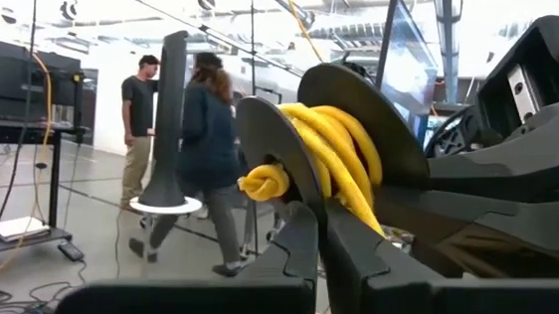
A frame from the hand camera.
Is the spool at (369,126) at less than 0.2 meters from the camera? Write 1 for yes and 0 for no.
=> 1
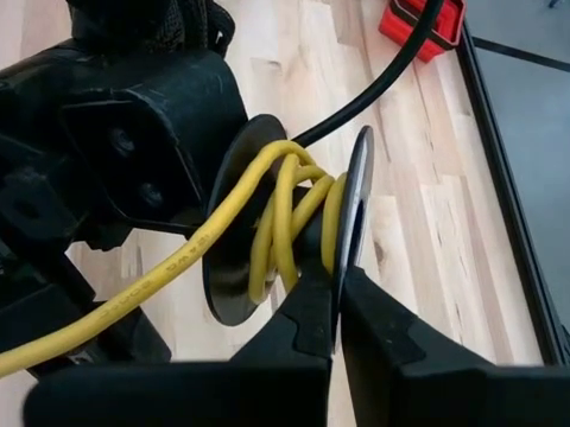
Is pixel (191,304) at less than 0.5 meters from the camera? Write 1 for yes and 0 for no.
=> 1
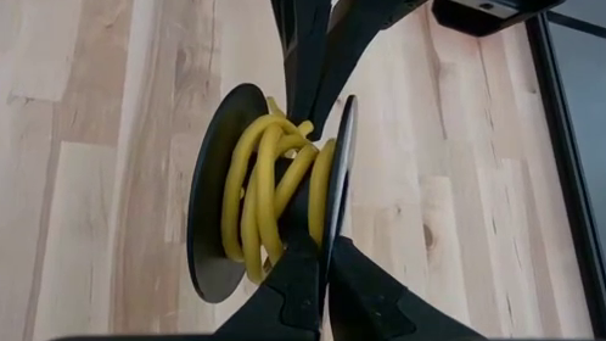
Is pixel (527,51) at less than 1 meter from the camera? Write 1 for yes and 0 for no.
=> 1
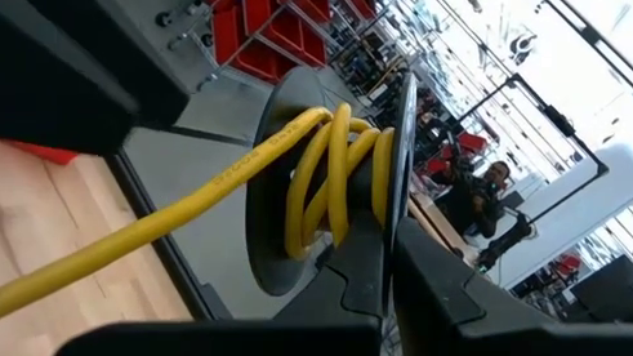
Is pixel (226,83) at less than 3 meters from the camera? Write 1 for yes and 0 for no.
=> 0
